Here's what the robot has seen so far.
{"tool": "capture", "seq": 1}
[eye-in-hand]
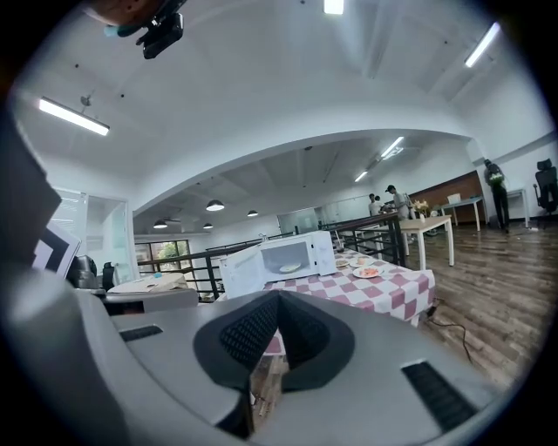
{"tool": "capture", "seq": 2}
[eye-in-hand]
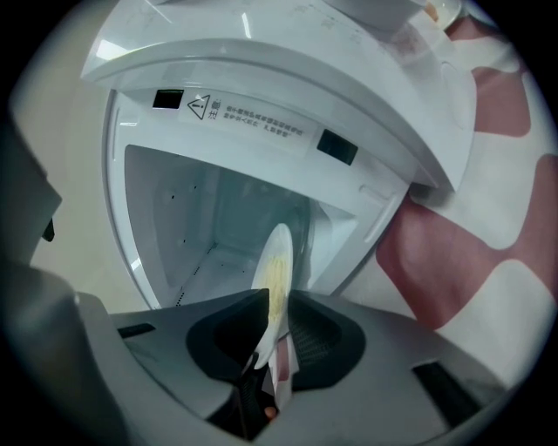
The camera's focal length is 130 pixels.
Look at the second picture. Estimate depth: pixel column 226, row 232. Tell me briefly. The depth is 38 cm.
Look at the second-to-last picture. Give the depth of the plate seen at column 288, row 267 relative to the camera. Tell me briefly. It's about 82 cm away.
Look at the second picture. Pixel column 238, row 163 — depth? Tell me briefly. Pixel column 238, row 163 sits about 6 cm away.
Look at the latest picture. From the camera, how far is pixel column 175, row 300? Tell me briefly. I'd estimate 20 cm.
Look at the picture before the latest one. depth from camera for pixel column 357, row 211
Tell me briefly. Pixel column 357, row 211 sits about 438 cm away.
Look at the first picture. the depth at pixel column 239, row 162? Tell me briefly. Roughly 176 cm from the viewpoint.
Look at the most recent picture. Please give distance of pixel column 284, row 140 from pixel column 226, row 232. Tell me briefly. Roughly 37 cm.
